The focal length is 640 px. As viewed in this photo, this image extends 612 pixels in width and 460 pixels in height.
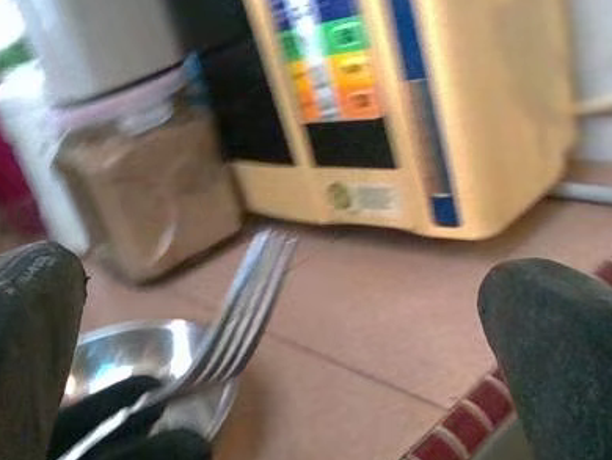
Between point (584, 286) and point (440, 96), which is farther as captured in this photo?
point (440, 96)

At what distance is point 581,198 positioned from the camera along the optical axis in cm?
40.9

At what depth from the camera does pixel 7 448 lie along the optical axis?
68 millimetres

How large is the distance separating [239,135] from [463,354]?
0.238 m

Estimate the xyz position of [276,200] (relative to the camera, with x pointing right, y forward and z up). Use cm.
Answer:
(-2.3, 46.7, 2.2)

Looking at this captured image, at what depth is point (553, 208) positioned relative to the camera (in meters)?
0.412

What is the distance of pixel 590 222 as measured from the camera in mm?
387

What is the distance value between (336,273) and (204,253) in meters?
0.126

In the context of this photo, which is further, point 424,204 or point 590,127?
point 590,127

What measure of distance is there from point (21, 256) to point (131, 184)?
364 millimetres

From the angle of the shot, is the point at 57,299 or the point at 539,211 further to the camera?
the point at 539,211

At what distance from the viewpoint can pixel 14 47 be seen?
522mm

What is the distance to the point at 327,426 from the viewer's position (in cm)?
28.9

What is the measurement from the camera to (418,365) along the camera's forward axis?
1.023ft

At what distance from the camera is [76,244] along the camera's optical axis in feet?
1.820

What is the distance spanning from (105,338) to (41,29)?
23.3 cm

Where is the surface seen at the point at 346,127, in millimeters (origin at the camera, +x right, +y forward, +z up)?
(23, 384, 62)
